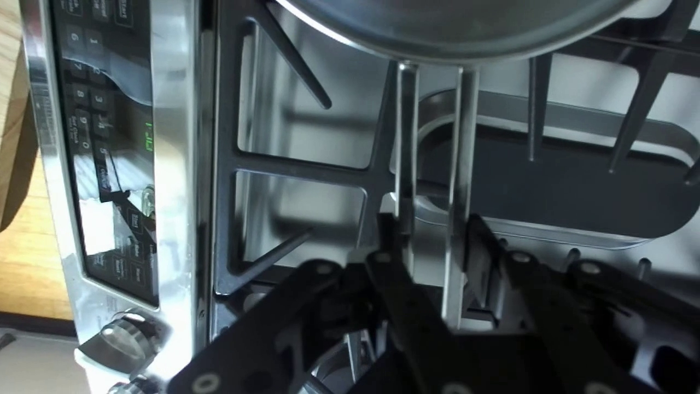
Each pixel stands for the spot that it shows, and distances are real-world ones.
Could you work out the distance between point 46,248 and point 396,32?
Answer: About 165.4 cm, straight-line.
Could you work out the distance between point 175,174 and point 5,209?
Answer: About 45.8 cm, straight-line.
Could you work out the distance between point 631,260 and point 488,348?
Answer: About 36.5 cm, straight-line.
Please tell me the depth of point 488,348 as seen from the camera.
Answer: 9.1 cm.
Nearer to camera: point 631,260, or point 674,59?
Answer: Going with point 674,59.
